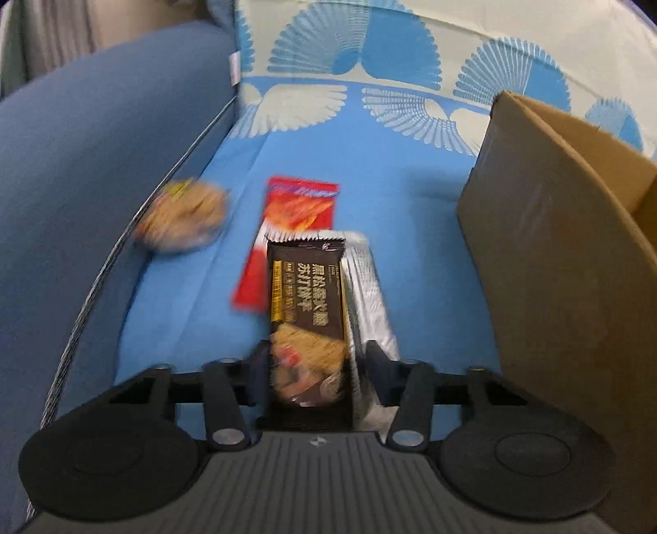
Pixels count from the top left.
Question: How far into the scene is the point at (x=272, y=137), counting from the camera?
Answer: Looks like 35.0 centimeters.

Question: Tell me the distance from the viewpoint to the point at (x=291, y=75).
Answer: Depth: 40.8 centimeters.

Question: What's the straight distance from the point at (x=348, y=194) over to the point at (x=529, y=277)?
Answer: It comes to 17.8 centimeters.

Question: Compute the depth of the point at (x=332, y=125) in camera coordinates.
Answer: It's about 38.0 centimeters away.

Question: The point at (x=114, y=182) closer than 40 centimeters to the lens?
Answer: yes

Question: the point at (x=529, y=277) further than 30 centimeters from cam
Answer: no

